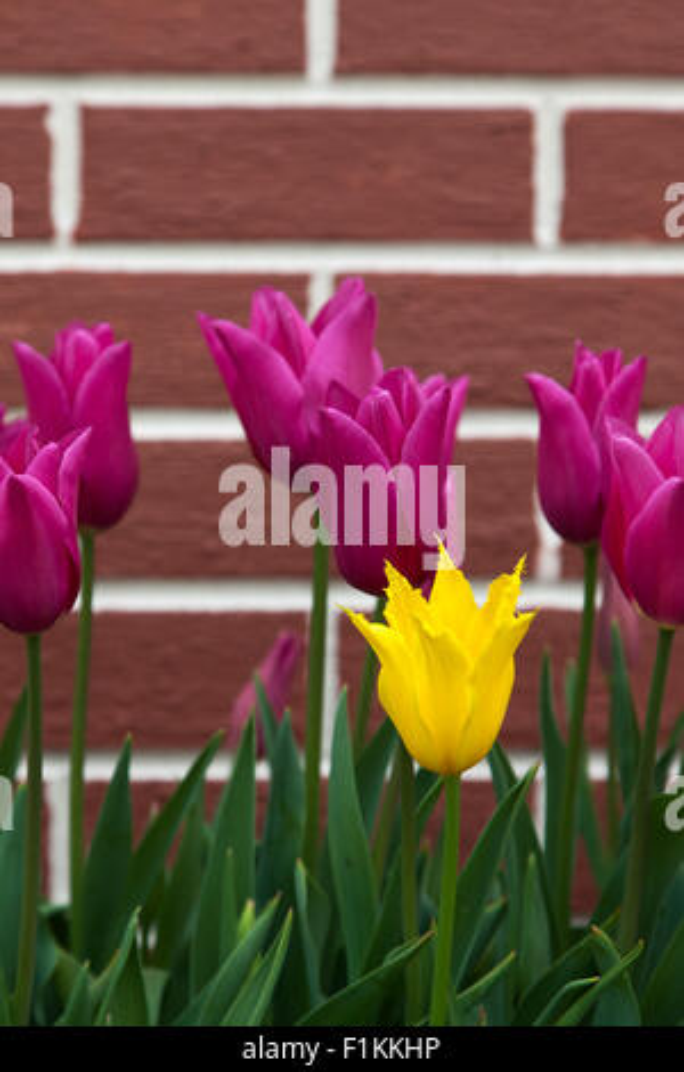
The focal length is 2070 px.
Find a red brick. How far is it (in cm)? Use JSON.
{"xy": [304, 176], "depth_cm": 98.2}
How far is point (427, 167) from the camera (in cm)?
98.3
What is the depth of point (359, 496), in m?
0.621
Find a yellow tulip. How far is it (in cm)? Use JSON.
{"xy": [448, 664], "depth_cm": 56.2}
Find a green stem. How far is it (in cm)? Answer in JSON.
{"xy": [78, 731], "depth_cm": 72.1}
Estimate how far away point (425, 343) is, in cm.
98.8
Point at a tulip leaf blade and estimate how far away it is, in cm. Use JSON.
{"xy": [349, 849], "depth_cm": 70.1}
